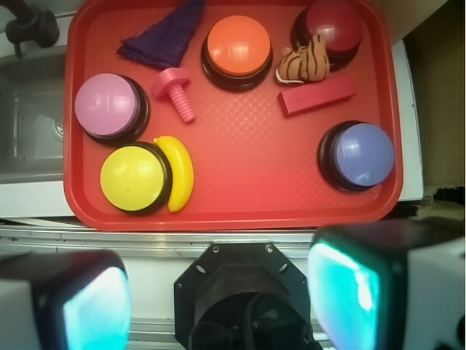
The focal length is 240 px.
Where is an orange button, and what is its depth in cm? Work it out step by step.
Location: (237, 47)
Opposite edges: (210, 32), (266, 60)
Size in pixels = √((266 − 210)² + (60 − 32)²) = 63 px
Physical size ≈ 7.0 cm
Distance = focal length × physical size / size in pixels = 240 × 7.0 / 63 = 26.7 cm
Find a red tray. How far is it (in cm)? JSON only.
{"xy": [247, 189], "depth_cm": 28.9}
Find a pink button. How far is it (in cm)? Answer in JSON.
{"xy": [110, 106], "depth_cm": 26.0}
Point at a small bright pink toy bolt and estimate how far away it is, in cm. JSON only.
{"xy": [176, 90], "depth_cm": 27.1}
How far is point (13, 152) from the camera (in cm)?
29.0
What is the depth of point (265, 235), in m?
0.282
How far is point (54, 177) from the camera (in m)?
0.287
